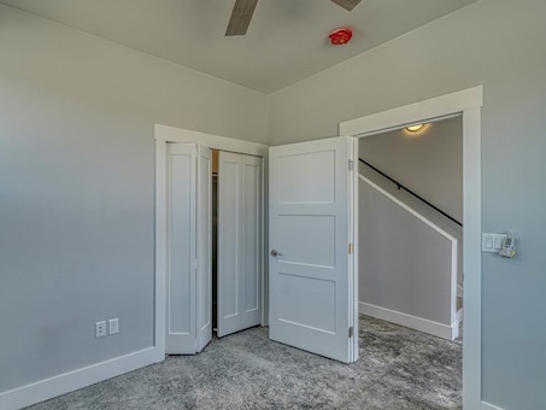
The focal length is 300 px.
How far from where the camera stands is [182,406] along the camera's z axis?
1890 millimetres

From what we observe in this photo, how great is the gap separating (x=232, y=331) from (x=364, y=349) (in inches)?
52.0

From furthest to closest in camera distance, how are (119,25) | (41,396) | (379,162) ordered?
1. (379,162)
2. (119,25)
3. (41,396)

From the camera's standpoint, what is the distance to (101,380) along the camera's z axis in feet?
6.96

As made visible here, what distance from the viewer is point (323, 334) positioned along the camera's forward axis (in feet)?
9.03

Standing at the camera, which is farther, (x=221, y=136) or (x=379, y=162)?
(x=379, y=162)

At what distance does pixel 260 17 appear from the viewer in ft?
7.10

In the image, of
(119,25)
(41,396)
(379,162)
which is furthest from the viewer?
(379,162)

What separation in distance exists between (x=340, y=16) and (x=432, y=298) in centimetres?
290

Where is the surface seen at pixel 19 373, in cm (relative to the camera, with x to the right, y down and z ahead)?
(-171, 113, 176)

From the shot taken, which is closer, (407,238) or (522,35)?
(522,35)

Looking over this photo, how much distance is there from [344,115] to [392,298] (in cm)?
227

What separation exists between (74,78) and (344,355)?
311cm

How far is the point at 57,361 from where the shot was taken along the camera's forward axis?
1.93 meters

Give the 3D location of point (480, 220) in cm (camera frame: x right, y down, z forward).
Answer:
(127, 10, 207)

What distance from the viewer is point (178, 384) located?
2.15 meters

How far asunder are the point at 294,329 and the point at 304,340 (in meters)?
0.13

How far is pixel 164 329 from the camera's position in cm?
254

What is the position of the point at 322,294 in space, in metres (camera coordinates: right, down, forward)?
(0.43, 0.83, 2.79)

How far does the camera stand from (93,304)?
2127mm

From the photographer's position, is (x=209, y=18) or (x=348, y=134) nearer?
(x=209, y=18)

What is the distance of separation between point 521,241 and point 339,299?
1293mm

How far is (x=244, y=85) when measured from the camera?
10.8ft
